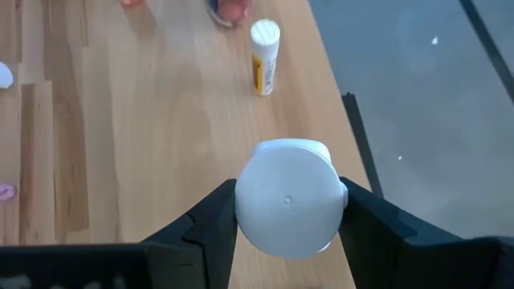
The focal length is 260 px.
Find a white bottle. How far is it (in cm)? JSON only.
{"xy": [265, 32], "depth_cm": 15.5}
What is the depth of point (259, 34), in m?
0.155
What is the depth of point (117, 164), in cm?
20.7
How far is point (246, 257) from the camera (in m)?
0.193
